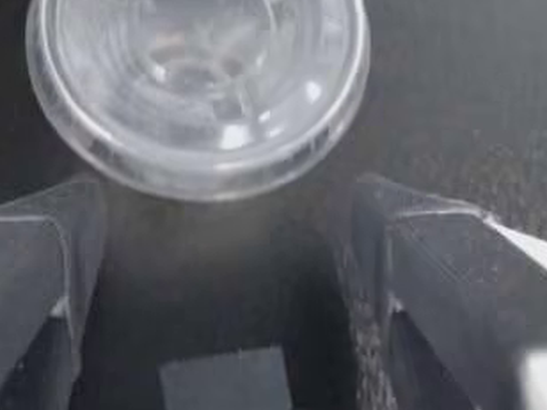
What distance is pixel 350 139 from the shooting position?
18.1cm

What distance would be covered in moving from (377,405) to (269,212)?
3.3 cm

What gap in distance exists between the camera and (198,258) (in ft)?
0.565

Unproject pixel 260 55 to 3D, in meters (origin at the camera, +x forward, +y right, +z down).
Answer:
(0.169, -0.002, -0.022)

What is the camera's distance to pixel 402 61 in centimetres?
18.6

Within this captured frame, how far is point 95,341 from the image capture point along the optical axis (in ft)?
0.546

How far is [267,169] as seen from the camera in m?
0.173

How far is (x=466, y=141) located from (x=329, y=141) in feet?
0.075

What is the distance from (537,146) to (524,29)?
21mm

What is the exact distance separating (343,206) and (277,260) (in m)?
0.014

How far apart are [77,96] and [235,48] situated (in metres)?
0.025

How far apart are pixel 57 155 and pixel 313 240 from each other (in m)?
0.041

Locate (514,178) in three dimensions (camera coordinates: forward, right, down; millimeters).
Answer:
(182, 38, -4)

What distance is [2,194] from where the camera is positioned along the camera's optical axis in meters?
0.170

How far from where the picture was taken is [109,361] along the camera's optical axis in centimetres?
16.6

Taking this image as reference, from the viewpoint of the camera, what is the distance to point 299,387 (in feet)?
0.551

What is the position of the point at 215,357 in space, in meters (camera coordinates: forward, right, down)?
(0.168, -0.008, 0.022)

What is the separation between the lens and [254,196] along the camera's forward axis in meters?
0.176
